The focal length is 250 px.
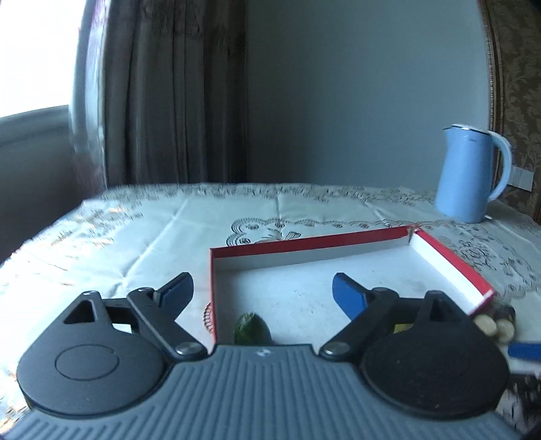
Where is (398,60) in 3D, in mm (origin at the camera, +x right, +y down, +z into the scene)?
(623, -716, 884)

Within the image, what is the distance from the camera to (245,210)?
500mm

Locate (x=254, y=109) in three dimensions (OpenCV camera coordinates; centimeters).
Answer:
(-5.2, -56.4, 126.5)

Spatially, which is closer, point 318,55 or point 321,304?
point 321,304

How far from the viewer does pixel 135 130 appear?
0.679 meters

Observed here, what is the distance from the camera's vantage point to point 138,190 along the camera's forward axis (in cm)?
60.9

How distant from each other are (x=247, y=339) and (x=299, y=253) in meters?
0.160

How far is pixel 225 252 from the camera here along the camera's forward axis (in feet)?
0.995

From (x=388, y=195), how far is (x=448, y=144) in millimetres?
224

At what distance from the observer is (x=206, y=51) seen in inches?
39.05

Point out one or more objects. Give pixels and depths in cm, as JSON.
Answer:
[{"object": "blue kettle", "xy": [469, 173], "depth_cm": 44.0}, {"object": "box", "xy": [304, 242], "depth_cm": 32.6}]

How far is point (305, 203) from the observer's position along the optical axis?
1.791 feet

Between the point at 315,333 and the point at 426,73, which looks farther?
the point at 426,73

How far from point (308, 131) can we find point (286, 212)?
82.5 centimetres

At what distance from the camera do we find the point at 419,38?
78.6cm

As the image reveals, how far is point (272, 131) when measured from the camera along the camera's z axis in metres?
1.268

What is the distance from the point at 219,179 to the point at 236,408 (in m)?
1.253
